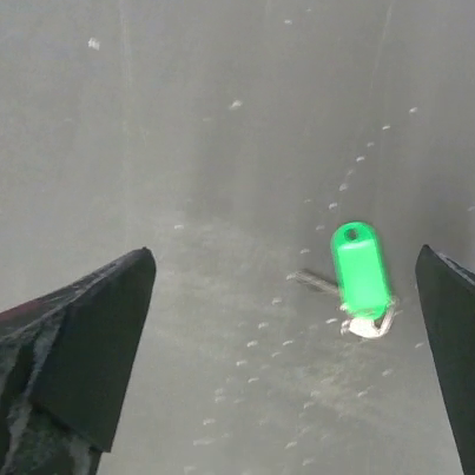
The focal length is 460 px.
Prompt: What is the lateral distance, with direction, from the gripper tips to the thin green tag? I need it in cm. Answer in a sentence.
Response: I need to move sideways to line up with the thin green tag, and the move is 3.4 cm right.

Prompt: Report the distance the thin green tag lies ahead of the fingertips along the gripper's heading. I need it in cm. Answer in a sentence.
Response: Counting only the direction the gripper points, the thin green tag is ahead of the jaw tips by 5.0 cm.

